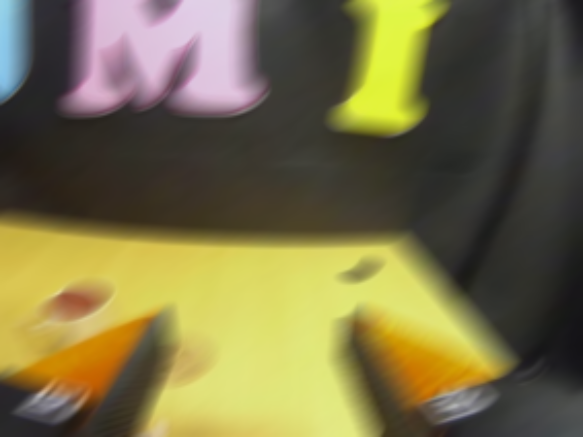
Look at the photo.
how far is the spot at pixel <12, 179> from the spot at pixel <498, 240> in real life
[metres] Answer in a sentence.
In the real scene, the spot at pixel <498, 240> and the spot at pixel <12, 179> are separated by 1.12 m, point to point.
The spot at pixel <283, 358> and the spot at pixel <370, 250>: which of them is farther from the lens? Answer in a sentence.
For the spot at pixel <283, 358> versus the spot at pixel <370, 250>, the deeper object is the spot at pixel <370, 250>.
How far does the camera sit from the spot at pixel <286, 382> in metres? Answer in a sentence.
The camera is separated from the spot at pixel <286, 382> by 0.38 m.
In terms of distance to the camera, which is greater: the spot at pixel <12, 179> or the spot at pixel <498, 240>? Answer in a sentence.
For the spot at pixel <12, 179> versus the spot at pixel <498, 240>, the deeper object is the spot at pixel <498, 240>.
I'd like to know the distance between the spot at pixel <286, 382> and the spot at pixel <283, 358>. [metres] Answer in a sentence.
The estimated distance from the spot at pixel <283, 358> to the spot at pixel <286, 382> is 0.04 m.
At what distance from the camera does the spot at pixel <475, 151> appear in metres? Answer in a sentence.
Measured from the camera, the spot at pixel <475, 151> is 0.69 m away.
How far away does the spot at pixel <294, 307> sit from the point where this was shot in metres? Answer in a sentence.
Looking through the camera, the spot at pixel <294, 307> is about 0.53 m away.
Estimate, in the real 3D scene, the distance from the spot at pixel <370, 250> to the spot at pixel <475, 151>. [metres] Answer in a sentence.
The estimated distance from the spot at pixel <475, 151> to the spot at pixel <370, 250> is 0.34 m.
